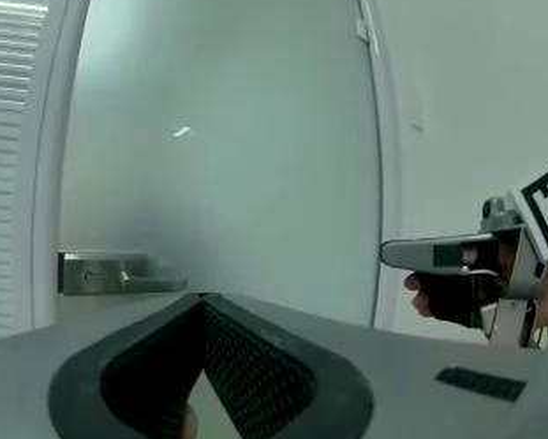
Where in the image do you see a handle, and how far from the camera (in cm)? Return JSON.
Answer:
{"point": [110, 275], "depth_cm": 37.3}
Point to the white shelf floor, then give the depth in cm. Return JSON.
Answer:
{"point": null, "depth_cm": null}
